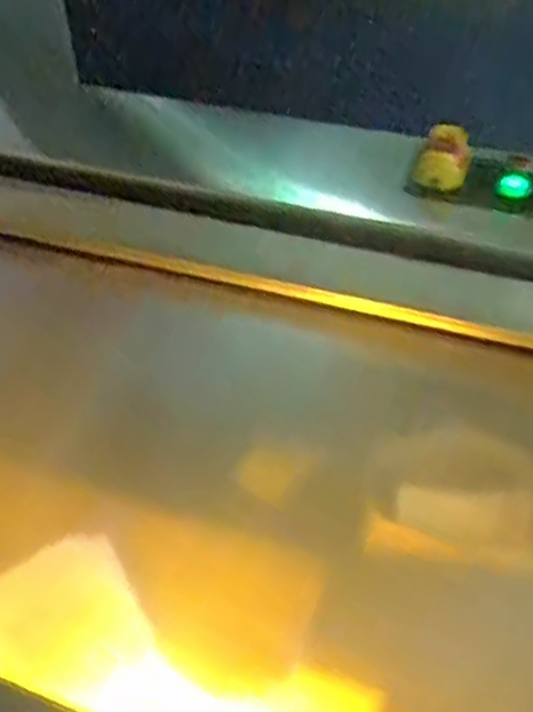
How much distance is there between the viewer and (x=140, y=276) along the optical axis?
810 mm

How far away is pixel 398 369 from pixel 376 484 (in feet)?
0.559

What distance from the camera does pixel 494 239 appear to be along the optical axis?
864mm

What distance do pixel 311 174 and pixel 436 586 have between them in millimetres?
545

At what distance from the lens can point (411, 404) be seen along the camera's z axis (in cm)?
78.8

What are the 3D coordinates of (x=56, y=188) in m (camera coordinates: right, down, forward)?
(-0.224, -0.177, 0.830)

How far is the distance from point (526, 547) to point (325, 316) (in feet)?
1.094

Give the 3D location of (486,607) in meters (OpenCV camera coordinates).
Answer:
(0.249, 0.284, 0.863)

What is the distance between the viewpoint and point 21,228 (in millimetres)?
831

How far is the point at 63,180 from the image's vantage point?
83.5 cm

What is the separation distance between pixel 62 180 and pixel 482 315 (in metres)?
0.460

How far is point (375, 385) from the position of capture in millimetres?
792

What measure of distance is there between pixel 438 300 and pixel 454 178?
0.420ft

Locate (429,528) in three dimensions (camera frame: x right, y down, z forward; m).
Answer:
(0.183, 0.194, 0.862)

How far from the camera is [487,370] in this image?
2.376ft

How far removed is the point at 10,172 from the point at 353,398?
44.5cm

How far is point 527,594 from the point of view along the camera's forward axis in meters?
0.835

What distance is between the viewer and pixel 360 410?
82.1 centimetres
